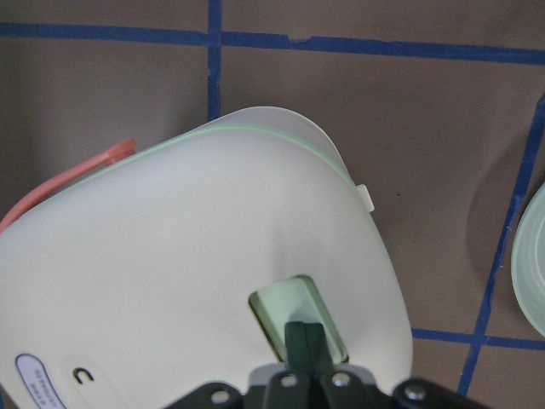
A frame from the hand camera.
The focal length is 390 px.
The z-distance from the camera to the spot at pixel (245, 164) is 5.5 inches.
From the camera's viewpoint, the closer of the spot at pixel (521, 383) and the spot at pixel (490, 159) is the spot at pixel (490, 159).
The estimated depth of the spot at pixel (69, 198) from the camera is 6.1 inches.
